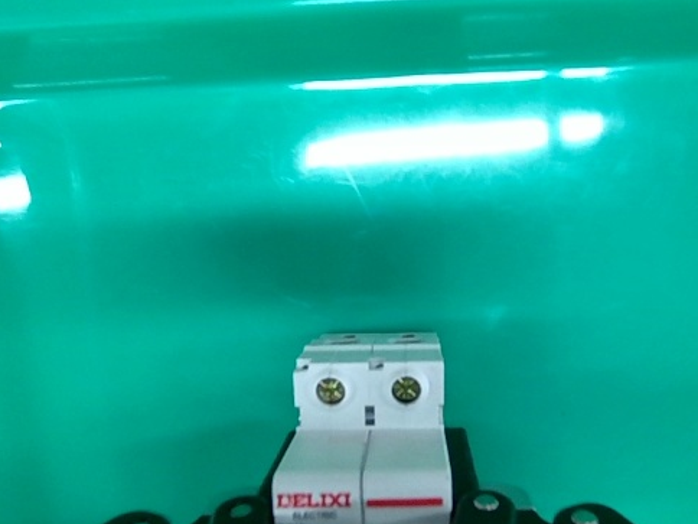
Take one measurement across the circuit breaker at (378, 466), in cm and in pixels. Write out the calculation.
Real size ≈ 3.6 cm
Edge pixels: (279, 466), (449, 466)
Size in pixels = 449 - 279 = 170 px
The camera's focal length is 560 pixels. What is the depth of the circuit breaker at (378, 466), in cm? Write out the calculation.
Distance from the camera = focal length * real size / size in pixels = 560 * 3.6 / 170 = 11.9 cm
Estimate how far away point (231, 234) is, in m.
0.169
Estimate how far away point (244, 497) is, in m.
0.121
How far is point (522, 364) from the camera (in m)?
0.176
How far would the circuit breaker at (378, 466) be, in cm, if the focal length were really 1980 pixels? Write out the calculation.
Distance from the camera = focal length * real size / size in pixels = 1980 * 3.6 / 170 = 41.9 cm
